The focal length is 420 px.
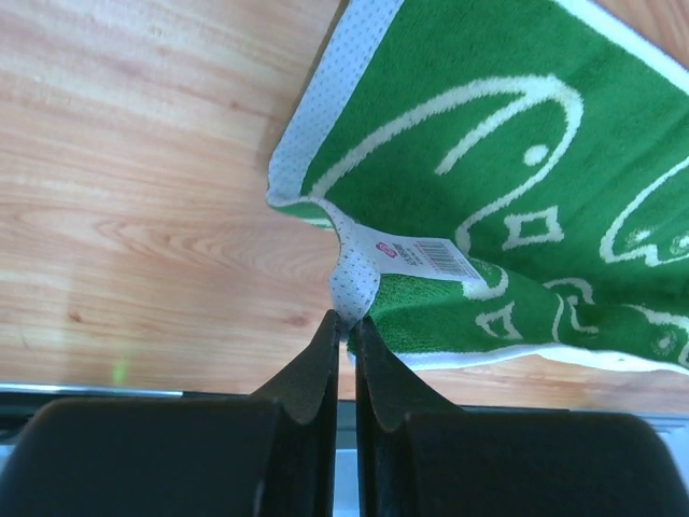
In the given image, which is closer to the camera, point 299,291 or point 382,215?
point 382,215

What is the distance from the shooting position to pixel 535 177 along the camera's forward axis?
0.22 m

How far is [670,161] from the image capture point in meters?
0.22

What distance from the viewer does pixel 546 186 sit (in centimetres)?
22.3

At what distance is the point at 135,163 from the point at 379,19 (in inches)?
4.45

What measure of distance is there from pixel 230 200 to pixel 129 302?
0.324ft

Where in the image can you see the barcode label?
(413, 255)

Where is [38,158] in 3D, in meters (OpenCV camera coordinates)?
(-0.125, -0.041, 0.166)

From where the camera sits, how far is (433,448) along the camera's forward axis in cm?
3.1

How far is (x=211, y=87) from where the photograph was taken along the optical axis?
0.16m

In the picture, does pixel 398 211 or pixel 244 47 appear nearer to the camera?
pixel 244 47

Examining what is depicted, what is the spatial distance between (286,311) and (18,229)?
0.15 m

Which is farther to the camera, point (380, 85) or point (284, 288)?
point (284, 288)

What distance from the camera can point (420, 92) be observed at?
0.17 m

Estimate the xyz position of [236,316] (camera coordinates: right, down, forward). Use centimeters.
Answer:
(-7.4, 3.5, 26.9)

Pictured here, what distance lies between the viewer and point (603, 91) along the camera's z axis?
18.3cm

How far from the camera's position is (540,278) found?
11.48 inches

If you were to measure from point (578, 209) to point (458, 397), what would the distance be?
27.4cm
